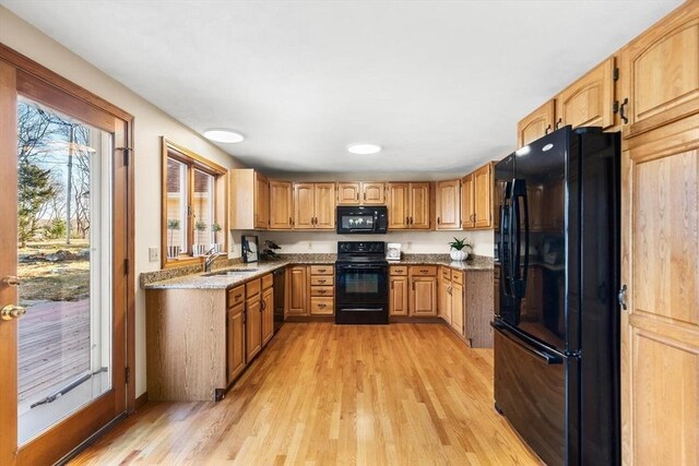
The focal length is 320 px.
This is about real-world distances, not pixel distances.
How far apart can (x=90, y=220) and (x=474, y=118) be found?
2.92 meters

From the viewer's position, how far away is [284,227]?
481 cm

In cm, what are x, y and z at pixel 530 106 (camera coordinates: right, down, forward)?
(138, -97, 246)

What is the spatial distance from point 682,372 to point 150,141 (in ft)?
11.0

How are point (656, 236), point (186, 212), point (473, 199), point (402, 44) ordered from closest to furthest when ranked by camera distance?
point (656, 236) < point (402, 44) < point (186, 212) < point (473, 199)

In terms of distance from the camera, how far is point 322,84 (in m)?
2.11

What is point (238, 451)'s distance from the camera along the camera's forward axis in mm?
1848

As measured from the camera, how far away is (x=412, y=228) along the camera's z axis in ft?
15.9

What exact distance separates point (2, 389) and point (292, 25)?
2113 millimetres

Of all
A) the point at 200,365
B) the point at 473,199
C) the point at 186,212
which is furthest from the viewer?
the point at 473,199

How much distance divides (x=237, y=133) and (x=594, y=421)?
10.9 feet

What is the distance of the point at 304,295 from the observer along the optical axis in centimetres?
464

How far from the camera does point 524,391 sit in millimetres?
1892

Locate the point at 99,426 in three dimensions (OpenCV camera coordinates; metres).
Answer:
(-1.53, 1.19, 1.98)

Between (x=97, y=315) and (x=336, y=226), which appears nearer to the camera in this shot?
(x=97, y=315)

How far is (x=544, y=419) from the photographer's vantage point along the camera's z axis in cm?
171

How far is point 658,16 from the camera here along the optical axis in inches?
57.1

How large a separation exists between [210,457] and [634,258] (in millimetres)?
2396

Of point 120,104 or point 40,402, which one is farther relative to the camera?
point 120,104

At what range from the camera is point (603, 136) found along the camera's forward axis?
156 cm

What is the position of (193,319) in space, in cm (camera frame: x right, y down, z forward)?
(-117, 65, 242)

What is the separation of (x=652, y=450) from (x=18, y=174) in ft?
10.4

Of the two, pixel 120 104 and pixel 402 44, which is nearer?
pixel 402 44
